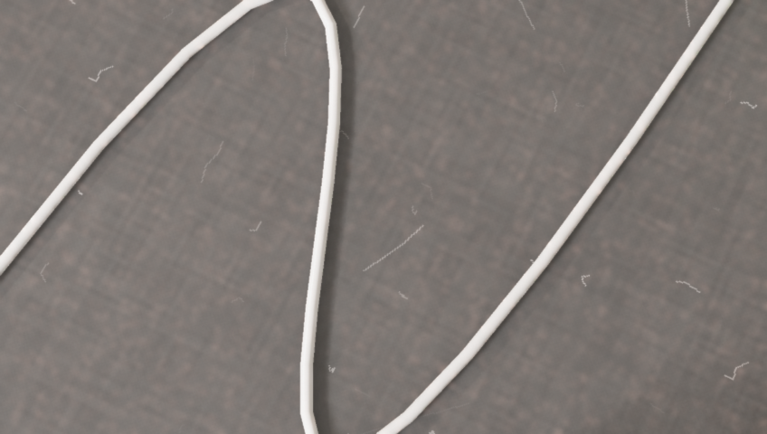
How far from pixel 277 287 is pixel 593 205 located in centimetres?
11.9

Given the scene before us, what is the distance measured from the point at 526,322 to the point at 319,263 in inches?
3.02

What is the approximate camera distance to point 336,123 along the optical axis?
26.33 inches

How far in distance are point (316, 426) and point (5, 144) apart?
0.157 m

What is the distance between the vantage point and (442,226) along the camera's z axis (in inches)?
25.98

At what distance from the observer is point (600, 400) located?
0.638 metres

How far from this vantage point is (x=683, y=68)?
2.228 ft

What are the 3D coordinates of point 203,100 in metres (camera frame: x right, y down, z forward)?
(-0.067, -0.043, 0.676)

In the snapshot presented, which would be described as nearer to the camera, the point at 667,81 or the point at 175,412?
the point at 175,412

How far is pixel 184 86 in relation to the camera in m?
0.678

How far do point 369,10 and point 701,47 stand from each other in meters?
0.126

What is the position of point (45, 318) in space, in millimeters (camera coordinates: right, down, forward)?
(-120, 36, 645)

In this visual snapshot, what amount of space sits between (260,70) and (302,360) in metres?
0.115

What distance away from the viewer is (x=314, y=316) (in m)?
0.643

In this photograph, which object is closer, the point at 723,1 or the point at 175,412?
the point at 175,412

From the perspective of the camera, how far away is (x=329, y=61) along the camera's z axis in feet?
2.228

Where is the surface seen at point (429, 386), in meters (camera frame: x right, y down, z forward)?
(0.016, 0.059, 0.635)

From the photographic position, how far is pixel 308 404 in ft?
2.071

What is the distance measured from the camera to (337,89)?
0.674m
